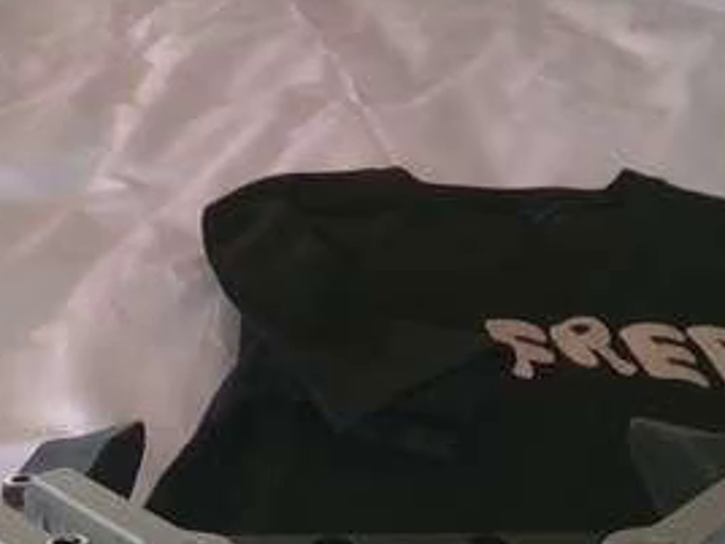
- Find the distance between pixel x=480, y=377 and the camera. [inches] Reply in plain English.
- Seen from the camera, pixel x=480, y=377 lies at a depth of 18.4in.
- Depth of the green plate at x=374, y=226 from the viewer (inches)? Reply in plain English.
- I don't see the green plate anywhere in the frame.
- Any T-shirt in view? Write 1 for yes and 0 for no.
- 1
